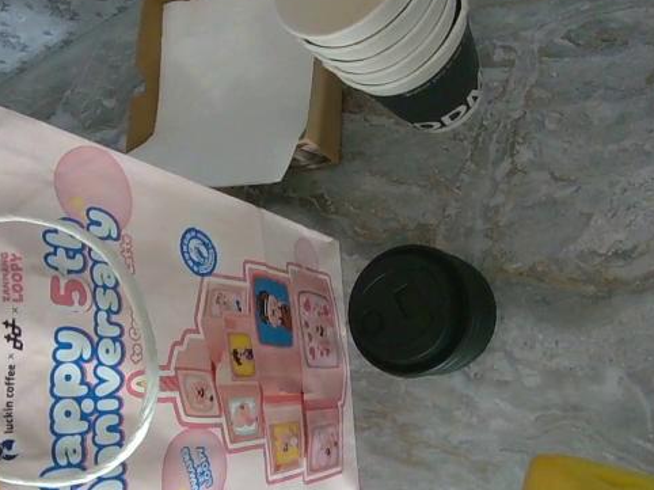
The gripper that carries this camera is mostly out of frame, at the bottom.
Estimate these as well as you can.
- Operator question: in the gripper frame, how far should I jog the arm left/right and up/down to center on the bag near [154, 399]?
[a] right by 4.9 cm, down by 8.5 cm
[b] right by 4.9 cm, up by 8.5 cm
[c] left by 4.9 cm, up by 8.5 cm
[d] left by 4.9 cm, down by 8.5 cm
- [d]
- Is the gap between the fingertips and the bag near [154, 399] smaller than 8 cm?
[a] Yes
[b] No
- [b]
